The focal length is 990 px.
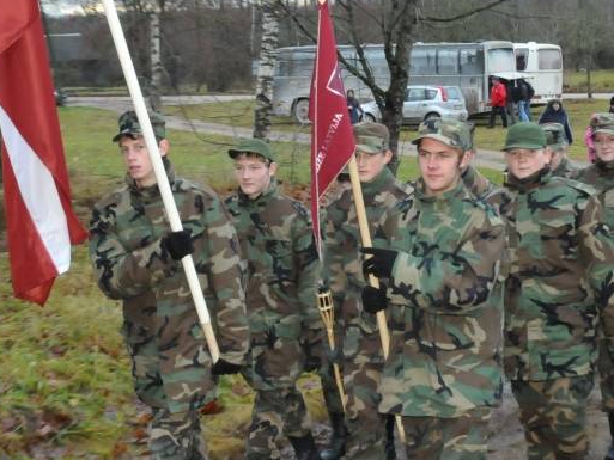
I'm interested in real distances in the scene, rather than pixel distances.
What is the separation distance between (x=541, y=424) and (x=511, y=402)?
261 centimetres

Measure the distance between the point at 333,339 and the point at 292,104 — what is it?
100ft

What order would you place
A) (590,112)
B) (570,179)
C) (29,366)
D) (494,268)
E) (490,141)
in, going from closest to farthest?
(494,268)
(570,179)
(29,366)
(490,141)
(590,112)

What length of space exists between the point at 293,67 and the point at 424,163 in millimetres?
30949

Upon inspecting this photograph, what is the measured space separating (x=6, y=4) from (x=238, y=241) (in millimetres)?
1974

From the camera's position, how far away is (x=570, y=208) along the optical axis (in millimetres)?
5712

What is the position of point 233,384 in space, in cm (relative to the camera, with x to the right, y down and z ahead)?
(-64, 137, 896)

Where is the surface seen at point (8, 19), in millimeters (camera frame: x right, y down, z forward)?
(-1424, -1012, 4831)

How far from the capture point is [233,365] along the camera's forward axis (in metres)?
5.46

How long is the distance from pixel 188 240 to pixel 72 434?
3131 millimetres

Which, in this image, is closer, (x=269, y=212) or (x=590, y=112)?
(x=269, y=212)

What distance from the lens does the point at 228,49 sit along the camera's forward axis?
20489 millimetres

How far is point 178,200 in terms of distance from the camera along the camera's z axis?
5.55 m

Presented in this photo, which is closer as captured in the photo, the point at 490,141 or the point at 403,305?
the point at 403,305

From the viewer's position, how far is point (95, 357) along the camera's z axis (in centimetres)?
869

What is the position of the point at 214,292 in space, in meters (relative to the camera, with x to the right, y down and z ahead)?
(-0.52, 0.35, 5.67)

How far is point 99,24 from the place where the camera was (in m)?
28.3

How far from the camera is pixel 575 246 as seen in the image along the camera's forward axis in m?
5.77

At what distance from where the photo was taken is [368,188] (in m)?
6.62

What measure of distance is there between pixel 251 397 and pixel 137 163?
148 inches

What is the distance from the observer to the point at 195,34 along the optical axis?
23.8 metres

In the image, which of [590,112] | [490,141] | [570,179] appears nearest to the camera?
[570,179]

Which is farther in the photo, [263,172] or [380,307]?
[263,172]
